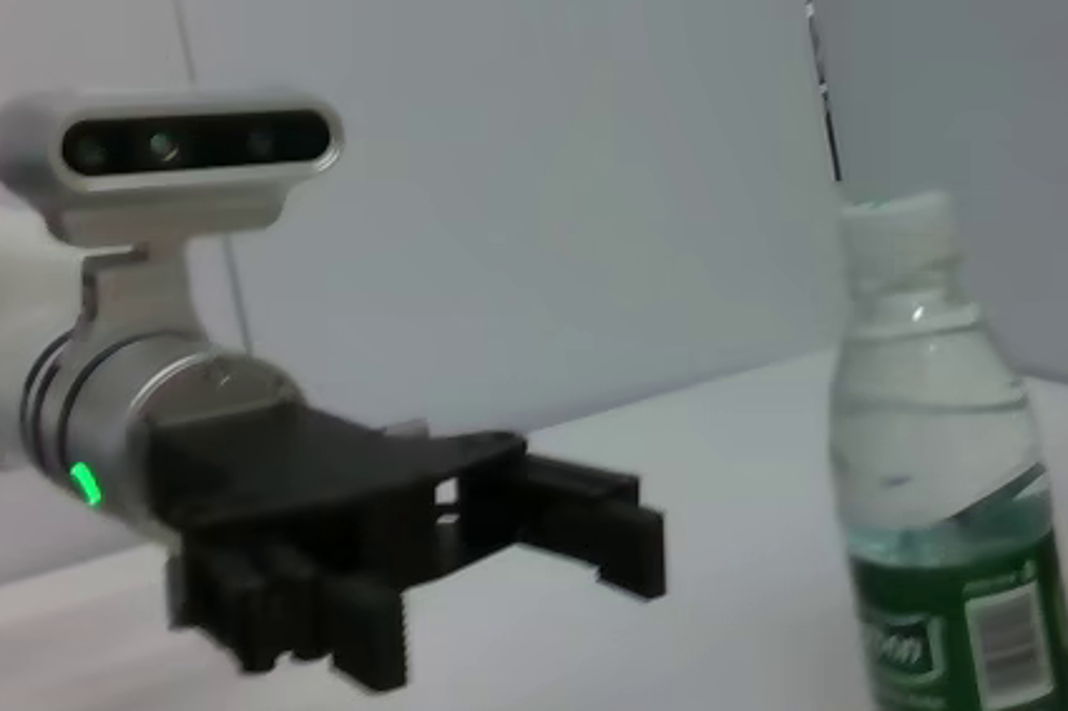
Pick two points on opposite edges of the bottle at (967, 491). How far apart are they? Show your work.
Real size ≈ 5.8 cm
Opposite edges: (837, 512), (1046, 479)
Size in the image = sqrt((1046 - 837)^2 + (512 - 479)^2) = 212 px
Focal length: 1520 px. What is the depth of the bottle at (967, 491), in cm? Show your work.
Depth = focal length * real size / size in the image = 1520 * 5.8 / 212 = 41.6 cm
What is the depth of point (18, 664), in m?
0.69
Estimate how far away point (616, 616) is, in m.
0.63
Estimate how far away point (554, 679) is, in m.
0.58
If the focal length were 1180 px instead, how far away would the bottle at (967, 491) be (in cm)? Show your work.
Depth = focal length * real size / size in the image = 1180 * 5.8 / 212 = 32.3 cm
